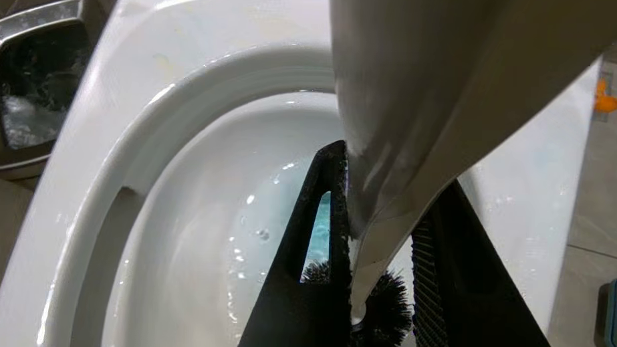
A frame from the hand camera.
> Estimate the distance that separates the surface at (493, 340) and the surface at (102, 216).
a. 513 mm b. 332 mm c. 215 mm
b
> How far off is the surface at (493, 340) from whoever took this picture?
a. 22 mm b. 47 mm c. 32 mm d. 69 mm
d
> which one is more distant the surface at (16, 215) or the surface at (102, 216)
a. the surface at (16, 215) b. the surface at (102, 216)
a
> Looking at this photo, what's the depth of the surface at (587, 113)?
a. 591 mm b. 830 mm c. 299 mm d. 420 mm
c
